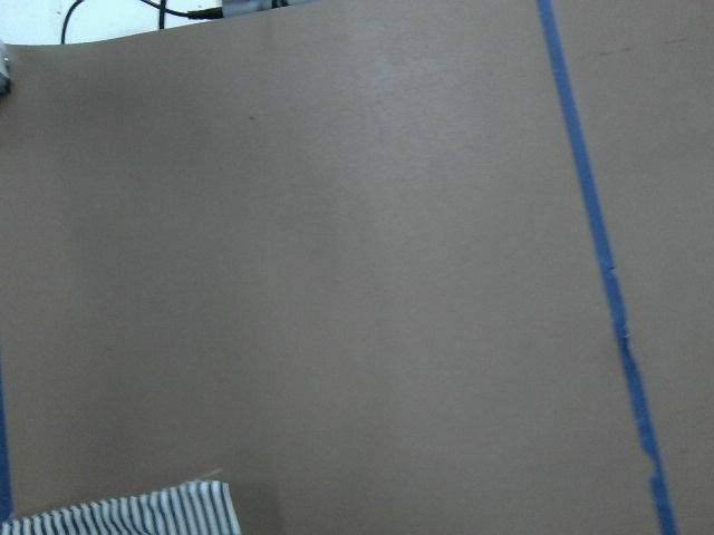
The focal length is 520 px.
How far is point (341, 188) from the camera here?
344 millimetres

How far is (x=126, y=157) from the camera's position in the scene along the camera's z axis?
0.346 meters

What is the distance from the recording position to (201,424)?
0.318 m

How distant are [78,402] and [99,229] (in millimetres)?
111

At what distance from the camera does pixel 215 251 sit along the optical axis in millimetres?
336

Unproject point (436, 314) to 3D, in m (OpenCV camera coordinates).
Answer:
(0.050, 0.031, 0.330)

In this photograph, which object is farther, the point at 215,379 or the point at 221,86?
the point at 221,86

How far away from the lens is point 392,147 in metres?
0.349

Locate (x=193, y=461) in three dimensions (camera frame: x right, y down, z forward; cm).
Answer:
(-10.0, 12.0, 31.4)

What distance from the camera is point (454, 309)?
0.331 meters

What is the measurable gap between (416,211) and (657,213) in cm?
16.0

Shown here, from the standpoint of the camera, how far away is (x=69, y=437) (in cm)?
31.6

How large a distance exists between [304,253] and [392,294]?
0.063 metres

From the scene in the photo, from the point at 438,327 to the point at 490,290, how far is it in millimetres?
41

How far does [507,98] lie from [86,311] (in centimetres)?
31.2

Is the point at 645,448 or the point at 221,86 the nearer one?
the point at 645,448

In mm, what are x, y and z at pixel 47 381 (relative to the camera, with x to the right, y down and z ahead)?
(-194, 73, 322)

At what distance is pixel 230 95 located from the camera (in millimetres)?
354

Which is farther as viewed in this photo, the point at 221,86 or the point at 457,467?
the point at 221,86

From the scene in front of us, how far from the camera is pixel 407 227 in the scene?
33.9 cm

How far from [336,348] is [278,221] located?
0.091 meters
